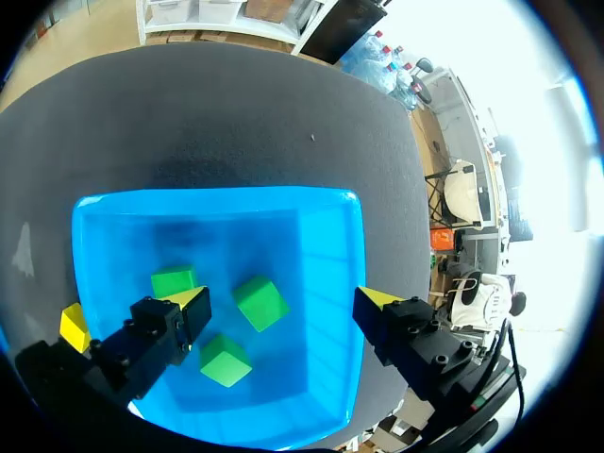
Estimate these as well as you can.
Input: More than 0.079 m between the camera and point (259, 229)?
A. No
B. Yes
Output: B.
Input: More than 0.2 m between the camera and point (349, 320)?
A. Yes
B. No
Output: B.
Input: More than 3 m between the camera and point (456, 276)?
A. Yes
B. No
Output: B.
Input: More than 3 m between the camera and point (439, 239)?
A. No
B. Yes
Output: A.
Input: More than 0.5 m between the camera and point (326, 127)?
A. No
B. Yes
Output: A.
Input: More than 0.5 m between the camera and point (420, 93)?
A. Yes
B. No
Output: A.
